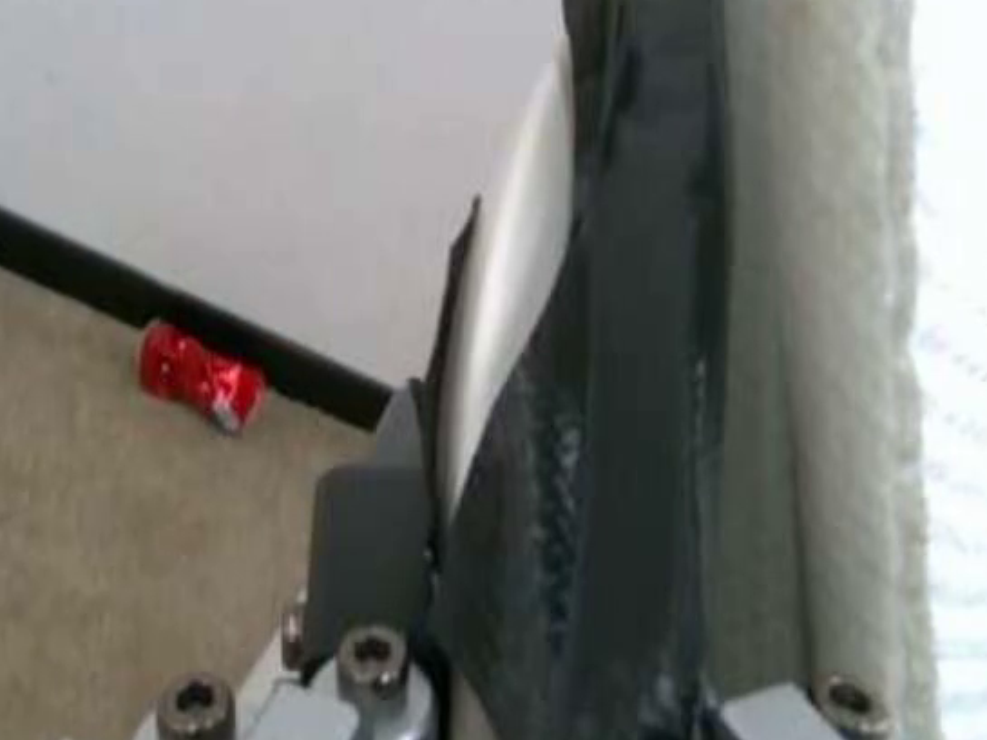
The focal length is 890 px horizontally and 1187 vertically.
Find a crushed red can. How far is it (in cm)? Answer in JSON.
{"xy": [201, 375], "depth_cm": 95.4}
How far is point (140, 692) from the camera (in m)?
0.75
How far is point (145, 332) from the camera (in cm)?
100.3
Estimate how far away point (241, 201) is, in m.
0.95
